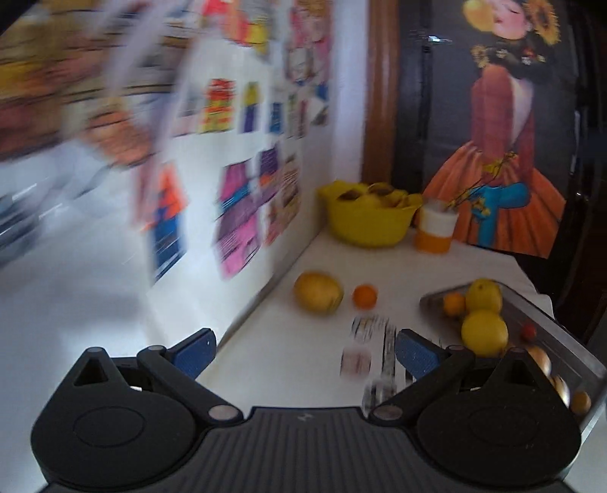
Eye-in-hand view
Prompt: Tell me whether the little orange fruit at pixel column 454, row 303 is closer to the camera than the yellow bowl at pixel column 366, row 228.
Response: yes

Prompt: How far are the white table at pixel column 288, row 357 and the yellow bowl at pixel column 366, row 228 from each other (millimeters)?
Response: 309

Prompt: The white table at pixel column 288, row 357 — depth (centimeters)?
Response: 28.1

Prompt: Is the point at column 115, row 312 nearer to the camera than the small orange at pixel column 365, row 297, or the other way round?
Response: point at column 115, row 312

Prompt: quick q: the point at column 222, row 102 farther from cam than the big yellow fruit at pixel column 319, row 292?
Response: no

